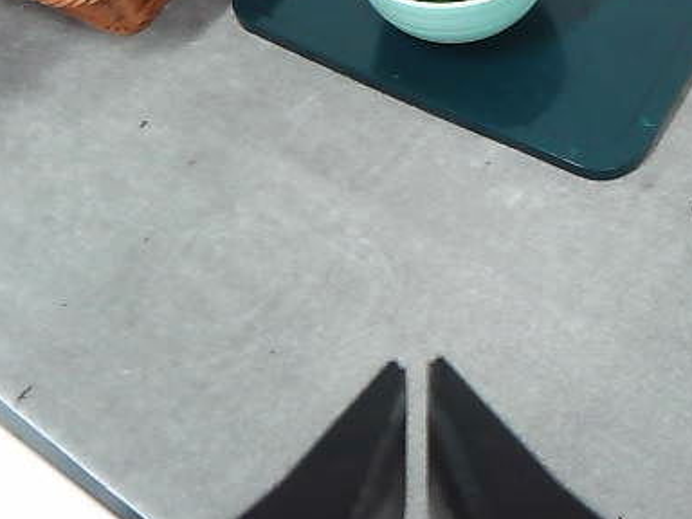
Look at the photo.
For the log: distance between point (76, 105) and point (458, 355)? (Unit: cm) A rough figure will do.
~27 centimetres
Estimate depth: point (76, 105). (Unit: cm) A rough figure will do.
~48 centimetres
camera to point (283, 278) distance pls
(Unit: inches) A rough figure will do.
~16 inches
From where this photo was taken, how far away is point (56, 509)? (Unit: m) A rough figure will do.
~0.37 metres
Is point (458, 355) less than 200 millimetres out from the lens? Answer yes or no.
No
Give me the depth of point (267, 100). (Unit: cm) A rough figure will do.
~46 centimetres
